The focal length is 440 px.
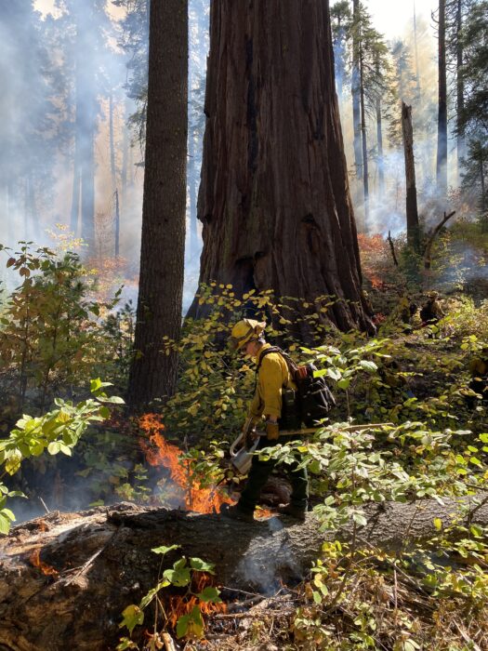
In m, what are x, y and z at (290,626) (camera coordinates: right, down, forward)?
(0.24, 1.58, 2.30)

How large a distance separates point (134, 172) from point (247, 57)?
2374 inches

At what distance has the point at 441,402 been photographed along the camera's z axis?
4.29m

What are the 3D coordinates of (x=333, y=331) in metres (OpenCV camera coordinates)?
(1.33, 0.09, 6.52)

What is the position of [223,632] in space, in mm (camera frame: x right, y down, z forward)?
(-111, 1662, 2375)

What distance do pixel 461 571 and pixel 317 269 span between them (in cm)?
565

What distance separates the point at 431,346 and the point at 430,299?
2.29 m

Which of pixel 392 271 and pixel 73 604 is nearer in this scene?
pixel 73 604

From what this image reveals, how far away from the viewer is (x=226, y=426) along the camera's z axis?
5.41m

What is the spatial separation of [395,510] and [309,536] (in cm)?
70

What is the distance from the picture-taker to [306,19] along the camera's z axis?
26.8 ft

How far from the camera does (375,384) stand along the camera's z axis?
5348 mm

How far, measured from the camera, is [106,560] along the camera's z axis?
8.02ft

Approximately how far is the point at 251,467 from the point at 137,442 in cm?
200

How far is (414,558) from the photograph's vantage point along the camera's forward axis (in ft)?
9.45

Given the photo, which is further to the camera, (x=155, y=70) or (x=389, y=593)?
(x=155, y=70)

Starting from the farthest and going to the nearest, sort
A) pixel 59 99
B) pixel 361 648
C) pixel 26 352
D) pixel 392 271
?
pixel 59 99 → pixel 392 271 → pixel 26 352 → pixel 361 648

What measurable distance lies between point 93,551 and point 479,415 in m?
5.18

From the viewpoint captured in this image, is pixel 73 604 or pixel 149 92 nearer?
pixel 73 604

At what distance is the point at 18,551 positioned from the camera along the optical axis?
2.49 m

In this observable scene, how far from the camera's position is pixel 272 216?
786cm

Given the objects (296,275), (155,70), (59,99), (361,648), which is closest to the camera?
(361,648)

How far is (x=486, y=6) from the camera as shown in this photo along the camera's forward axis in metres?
20.7
